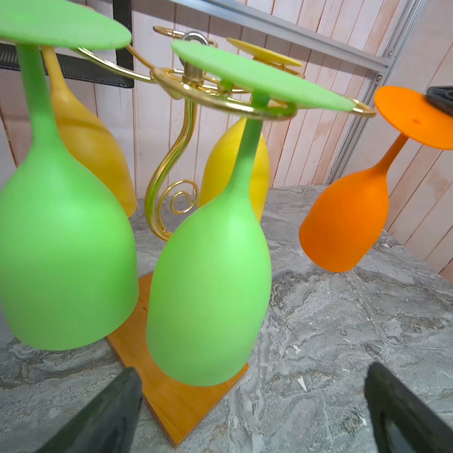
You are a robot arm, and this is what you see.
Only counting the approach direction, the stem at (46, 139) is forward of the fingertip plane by 3 in.
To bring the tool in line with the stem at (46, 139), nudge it left.
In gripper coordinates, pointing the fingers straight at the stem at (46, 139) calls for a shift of 4 in to the left and 3 in up.
